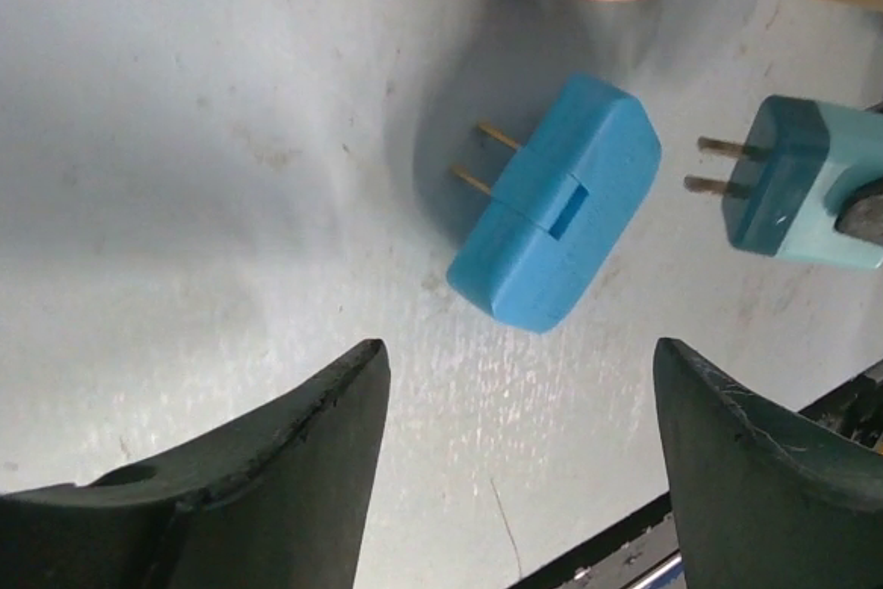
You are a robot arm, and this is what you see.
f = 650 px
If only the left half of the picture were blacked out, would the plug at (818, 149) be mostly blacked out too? no
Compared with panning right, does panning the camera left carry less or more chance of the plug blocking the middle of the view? less
